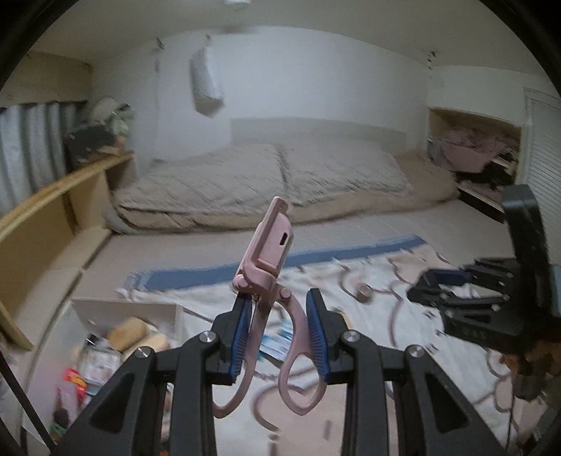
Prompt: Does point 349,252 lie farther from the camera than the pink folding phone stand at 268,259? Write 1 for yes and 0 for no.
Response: 1

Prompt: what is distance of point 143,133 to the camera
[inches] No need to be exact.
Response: About 37 in.

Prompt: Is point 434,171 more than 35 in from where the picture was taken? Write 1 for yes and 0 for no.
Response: 1

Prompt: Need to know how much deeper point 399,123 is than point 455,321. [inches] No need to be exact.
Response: About 43 in.

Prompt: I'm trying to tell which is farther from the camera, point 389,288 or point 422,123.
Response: Point 422,123.

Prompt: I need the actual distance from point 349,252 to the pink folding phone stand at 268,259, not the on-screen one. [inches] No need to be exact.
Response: About 24 in.

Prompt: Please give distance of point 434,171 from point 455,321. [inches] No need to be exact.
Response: About 55 in.

